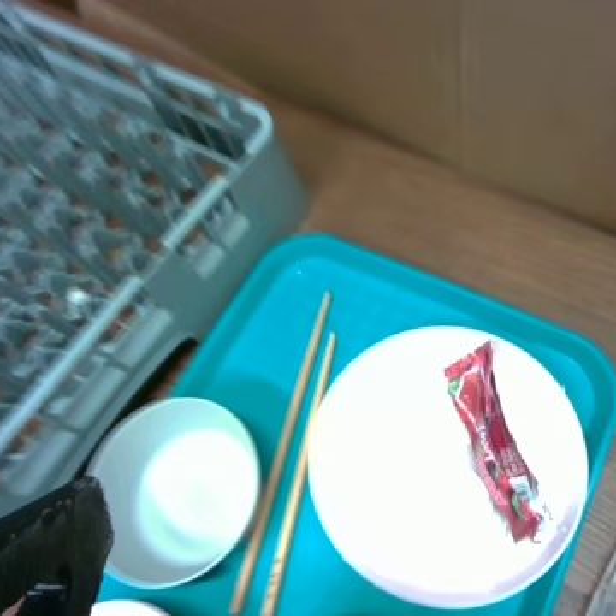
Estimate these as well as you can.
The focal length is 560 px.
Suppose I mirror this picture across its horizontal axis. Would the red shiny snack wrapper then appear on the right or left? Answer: Right.
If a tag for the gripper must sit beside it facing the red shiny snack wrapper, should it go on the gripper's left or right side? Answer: Right.
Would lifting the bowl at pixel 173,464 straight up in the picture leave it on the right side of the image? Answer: No.
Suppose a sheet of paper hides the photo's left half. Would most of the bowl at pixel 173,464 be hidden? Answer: Yes.
